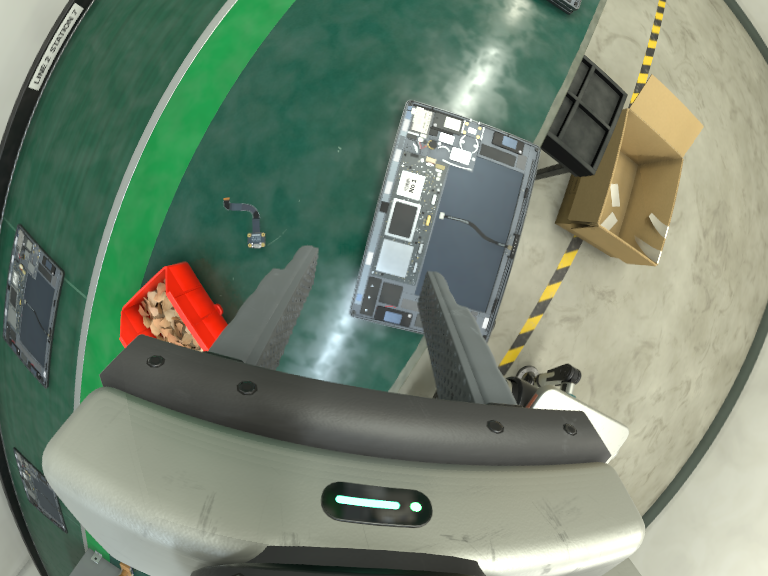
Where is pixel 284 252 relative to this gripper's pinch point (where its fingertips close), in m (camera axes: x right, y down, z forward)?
(-0.103, -0.033, 0.160)

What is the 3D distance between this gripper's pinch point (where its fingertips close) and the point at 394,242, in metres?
0.164

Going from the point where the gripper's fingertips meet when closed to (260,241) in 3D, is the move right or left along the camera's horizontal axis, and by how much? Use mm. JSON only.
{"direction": "left", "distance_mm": 130}

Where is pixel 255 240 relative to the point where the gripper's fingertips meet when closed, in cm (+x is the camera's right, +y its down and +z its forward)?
(-13.6, -4.7, 15.2)

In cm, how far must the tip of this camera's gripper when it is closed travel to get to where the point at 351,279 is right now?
17.1

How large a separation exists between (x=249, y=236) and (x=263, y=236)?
0.017m

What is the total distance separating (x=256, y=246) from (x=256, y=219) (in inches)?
1.20

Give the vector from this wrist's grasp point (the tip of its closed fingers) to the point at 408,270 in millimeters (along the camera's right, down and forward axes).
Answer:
(36, -12, 165)

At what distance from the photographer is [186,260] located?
36.3 centimetres

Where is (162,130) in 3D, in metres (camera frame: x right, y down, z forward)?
(-0.279, -0.199, 0.330)

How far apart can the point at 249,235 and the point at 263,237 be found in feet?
0.057

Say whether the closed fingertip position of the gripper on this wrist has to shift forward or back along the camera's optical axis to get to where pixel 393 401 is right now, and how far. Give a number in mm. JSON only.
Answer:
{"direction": "back", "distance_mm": 132}

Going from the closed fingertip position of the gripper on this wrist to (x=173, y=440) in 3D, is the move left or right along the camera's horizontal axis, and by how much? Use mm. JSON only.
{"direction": "left", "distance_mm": 29}

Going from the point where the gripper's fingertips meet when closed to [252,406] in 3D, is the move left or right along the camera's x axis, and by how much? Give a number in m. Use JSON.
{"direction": "left", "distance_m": 0.018}

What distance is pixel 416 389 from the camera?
4.000ft

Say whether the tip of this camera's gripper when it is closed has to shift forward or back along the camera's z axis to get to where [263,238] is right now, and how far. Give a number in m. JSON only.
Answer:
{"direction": "forward", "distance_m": 0.153}

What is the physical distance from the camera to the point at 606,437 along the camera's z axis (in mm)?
637

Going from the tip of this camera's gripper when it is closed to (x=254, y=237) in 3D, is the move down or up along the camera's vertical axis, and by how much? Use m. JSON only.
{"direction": "up", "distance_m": 0.050}

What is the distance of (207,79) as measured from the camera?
323 mm

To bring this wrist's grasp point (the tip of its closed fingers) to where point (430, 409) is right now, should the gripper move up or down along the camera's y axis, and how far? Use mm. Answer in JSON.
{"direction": "down", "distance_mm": 36}
